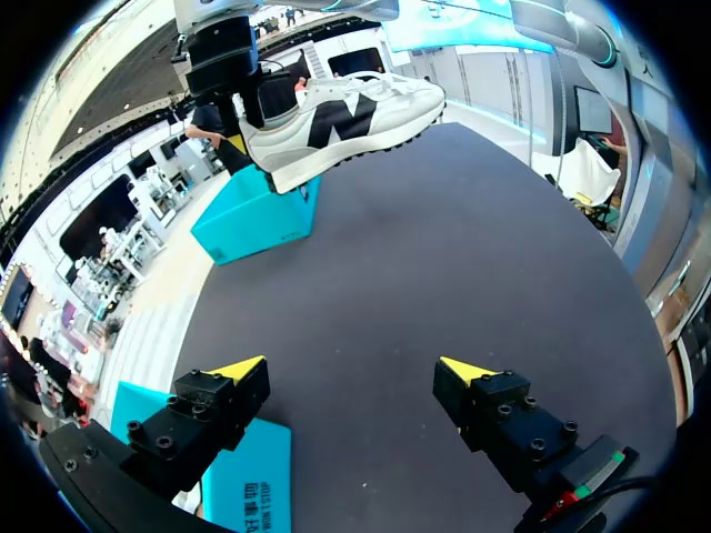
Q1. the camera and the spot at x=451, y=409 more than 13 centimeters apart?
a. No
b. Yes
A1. a. No

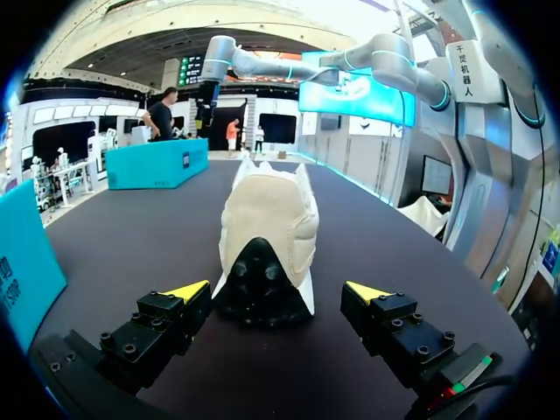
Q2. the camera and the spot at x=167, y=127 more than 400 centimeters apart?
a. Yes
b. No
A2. b. No

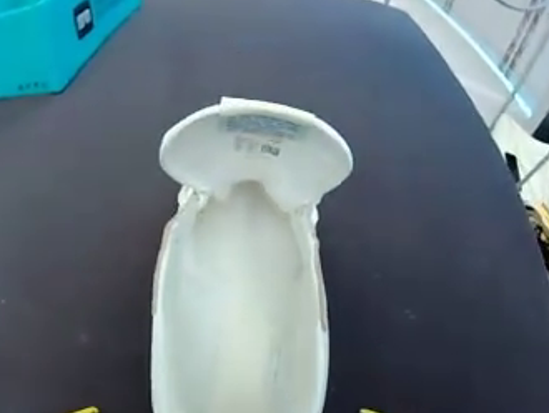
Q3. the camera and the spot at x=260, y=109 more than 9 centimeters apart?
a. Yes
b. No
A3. a. Yes

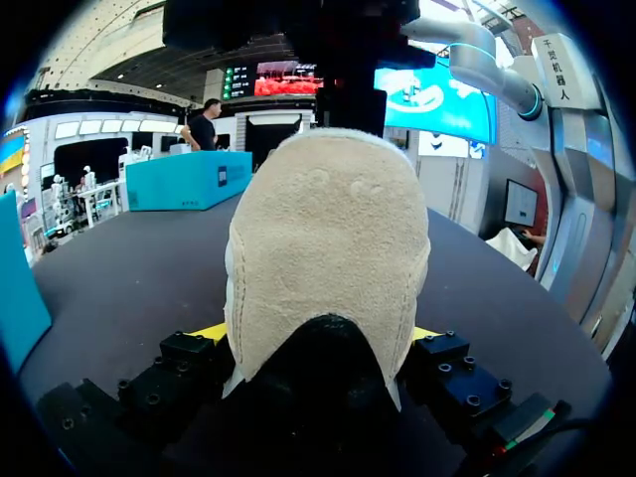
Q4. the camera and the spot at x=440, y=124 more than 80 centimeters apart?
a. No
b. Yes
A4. b. Yes

